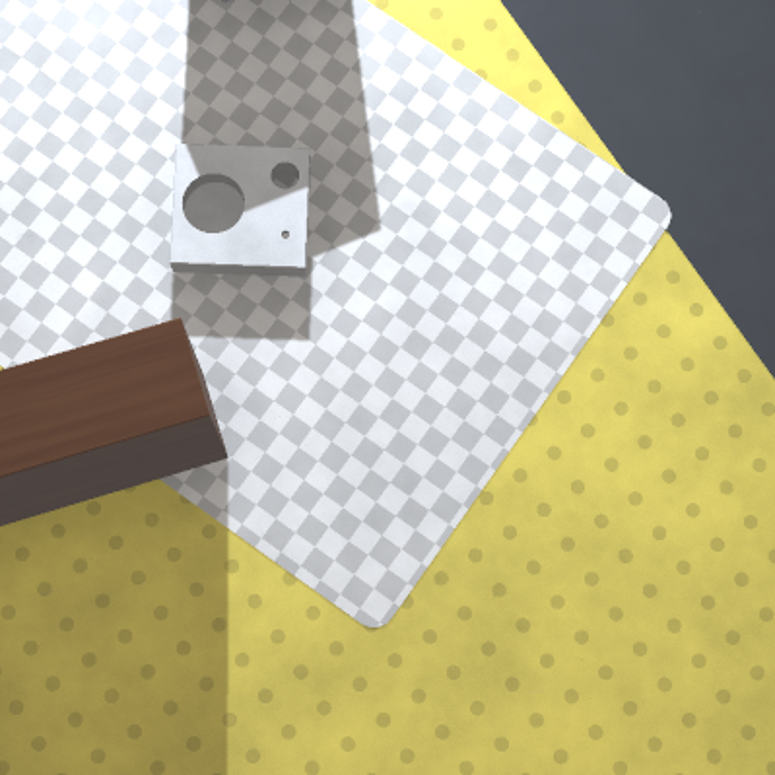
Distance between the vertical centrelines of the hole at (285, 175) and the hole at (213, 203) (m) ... 0.044 meters
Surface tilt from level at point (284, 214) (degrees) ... 0 deg
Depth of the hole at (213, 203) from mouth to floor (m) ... 0.014 meters
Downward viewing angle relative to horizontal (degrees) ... 77 deg
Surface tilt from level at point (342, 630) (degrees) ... 0 deg
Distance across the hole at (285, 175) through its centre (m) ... 0.016 meters
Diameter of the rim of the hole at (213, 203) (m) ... 0.035 meters
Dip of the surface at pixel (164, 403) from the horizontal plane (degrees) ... 0 deg
